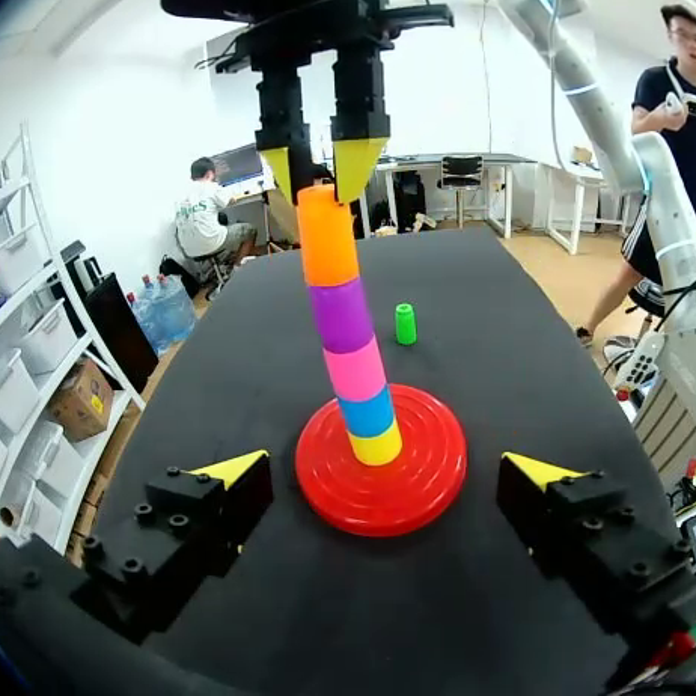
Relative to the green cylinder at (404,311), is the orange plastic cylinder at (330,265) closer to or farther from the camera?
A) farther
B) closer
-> B)
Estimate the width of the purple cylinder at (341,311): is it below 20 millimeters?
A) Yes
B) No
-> B)
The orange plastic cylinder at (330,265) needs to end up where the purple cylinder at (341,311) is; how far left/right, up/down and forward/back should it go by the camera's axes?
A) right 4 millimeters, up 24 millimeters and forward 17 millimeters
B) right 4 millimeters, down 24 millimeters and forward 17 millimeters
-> B)
